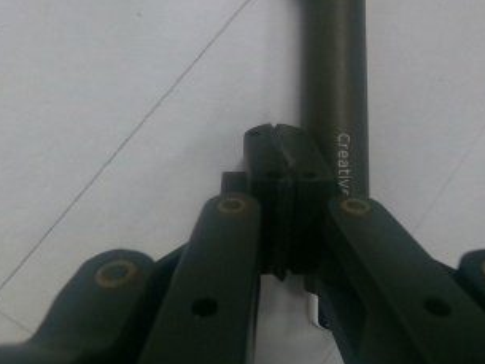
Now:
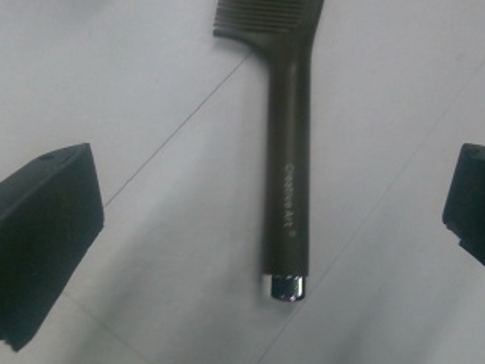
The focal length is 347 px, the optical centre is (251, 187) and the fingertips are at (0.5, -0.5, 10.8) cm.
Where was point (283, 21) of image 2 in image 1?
out of view
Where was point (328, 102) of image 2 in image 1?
[382, 43]
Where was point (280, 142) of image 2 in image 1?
[327, 100]
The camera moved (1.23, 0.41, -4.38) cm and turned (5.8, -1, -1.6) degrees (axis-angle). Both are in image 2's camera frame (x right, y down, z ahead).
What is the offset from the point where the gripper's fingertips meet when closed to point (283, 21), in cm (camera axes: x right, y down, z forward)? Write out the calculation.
In image 1: out of view, so can't triangulate
Depth ~ 15.8 cm
Right of the camera = (x - centre x) * depth / focal length = (283 - 251) * 15.8 / 347 = 1.5 cm
Down from the camera = (y - centre y) * depth / focal length = (21 - 187) * 15.8 / 347 = -7.6 cm
From the fingertips = (right, down, depth) - fingertips = (1.5, -7.6, 15.8) - (0.5, -0.5, 10.8) = (1.0, -7.1, 5.0) cm
Between the fingers? no
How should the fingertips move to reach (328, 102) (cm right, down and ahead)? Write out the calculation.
In image 1: (382, 43)
Lens distortion: small
Corrected for the turn = (382, 43) rotated by (-5.8, 1, 1.6) degrees = (388, 85)
Disparity in x = 388 - 328 = 60 px
Pixels from centre = 388 - 251 = 137 px
Depth = (focal length * move right - pixels from centre * move ahead) / disparity = (347 * 1.23 - 137 * (-4.38)) / 60 = (426.81 - (-600.06)) / 60 = 1026.87 / 60 = 17.1 cm
Right of the camera = (x - centre x) * depth / focal length = (328 - 251) * 17.1 / 347 = 3.8 cm
Down from the camera = (y - centre y) * depth / focal length = (102 - 187) * 17.1 / 347 = -4.2 cm
From the fingertips = (right, down, depth) - fingertips = (3.8, -4.2, 17.1) - (0.5, -0.5, 10.8) = (3.3, -3.7, 6.3) cm
Between the fingers? no
